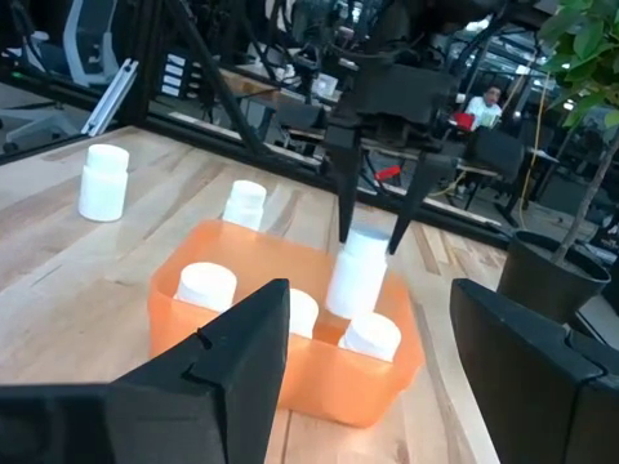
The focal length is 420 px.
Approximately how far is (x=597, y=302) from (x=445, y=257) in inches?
134.09

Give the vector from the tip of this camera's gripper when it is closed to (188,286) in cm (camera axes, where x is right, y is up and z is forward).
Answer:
(-9.2, -1.5, 15.7)

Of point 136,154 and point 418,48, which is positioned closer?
point 418,48

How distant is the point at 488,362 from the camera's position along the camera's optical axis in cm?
8.2

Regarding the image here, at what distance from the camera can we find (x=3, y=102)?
10.232 feet

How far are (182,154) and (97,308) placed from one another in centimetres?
41.3

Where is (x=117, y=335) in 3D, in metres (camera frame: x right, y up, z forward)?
(-0.137, -0.075, 0.312)

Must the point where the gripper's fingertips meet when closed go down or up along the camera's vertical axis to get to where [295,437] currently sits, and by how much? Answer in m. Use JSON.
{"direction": "down", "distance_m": 0.117}

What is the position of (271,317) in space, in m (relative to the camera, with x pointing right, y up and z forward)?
(-0.008, -0.018, 0.088)

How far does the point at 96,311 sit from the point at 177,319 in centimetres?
9.5

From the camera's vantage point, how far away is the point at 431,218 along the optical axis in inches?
29.96

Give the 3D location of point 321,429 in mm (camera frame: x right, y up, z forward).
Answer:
(9, -136, 288)

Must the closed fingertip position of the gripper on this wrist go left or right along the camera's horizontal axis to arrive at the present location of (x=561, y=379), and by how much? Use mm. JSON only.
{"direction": "right", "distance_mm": 18}

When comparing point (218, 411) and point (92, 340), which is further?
point (92, 340)

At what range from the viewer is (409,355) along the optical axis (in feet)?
0.935

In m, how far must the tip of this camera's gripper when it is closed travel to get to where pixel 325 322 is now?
0.292

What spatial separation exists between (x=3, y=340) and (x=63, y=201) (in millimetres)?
209

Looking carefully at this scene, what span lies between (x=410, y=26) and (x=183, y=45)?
1.837 ft

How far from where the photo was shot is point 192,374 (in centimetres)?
6.4

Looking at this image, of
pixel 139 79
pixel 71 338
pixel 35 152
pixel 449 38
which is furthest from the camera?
pixel 139 79

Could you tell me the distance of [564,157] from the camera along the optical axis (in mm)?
4117

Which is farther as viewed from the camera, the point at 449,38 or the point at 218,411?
the point at 449,38

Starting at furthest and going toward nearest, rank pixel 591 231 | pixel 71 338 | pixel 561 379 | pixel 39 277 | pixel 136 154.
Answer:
pixel 591 231 > pixel 136 154 > pixel 39 277 > pixel 71 338 > pixel 561 379

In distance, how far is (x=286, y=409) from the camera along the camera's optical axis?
11.67 inches

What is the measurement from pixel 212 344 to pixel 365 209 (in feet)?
2.181

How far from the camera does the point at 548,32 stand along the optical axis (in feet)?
1.435

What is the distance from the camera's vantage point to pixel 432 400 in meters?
0.346
